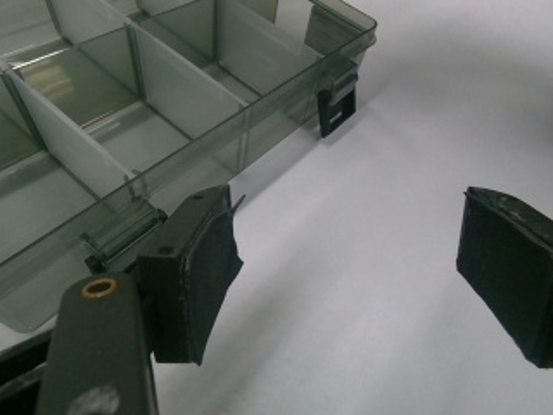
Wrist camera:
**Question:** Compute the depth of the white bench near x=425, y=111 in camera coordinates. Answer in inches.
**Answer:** Approximately 8.6 inches.

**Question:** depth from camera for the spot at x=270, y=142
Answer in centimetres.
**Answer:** Approximately 17.5 centimetres.

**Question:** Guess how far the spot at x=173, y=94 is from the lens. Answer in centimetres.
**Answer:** Approximately 16.5 centimetres.

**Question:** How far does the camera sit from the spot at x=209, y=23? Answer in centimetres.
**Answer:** Approximately 18.8 centimetres.

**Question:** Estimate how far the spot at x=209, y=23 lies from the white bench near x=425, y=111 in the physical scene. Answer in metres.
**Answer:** Approximately 0.131 metres.

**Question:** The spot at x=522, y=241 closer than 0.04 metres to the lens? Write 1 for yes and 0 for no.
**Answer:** 0

